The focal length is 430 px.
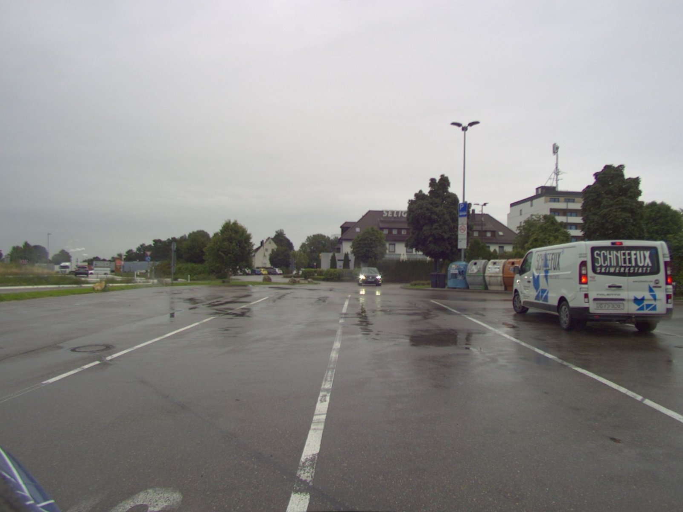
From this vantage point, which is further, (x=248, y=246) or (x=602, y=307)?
(x=248, y=246)

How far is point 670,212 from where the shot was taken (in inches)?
2110

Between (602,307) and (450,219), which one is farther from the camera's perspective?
(450,219)

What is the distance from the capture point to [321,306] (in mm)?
15268

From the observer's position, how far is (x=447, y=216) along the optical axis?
2848 cm

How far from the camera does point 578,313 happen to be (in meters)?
9.13

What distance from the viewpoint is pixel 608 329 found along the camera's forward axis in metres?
8.57

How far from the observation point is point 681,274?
8160mm

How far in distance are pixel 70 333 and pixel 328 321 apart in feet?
18.7

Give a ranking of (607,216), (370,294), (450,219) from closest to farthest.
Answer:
(607,216)
(450,219)
(370,294)

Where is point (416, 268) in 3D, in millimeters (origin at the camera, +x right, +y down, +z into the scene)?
(9414, 1511, 53020)

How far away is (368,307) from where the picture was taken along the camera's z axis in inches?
583

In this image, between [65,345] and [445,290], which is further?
[445,290]

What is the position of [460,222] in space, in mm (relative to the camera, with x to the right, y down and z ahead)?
(7587, -2084, 27065)

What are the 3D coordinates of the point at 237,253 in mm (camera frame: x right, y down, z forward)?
(-9038, -222, 37182)

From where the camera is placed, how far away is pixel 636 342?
26.3 feet

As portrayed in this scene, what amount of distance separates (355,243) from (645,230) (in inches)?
1606

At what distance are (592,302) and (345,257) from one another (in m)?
59.6

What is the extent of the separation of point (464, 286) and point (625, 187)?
33.0 feet

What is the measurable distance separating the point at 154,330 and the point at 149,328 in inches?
11.2

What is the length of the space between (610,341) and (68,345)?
1017cm

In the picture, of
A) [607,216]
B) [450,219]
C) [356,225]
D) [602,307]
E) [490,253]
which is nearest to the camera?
[602,307]

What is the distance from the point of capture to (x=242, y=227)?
39409 millimetres
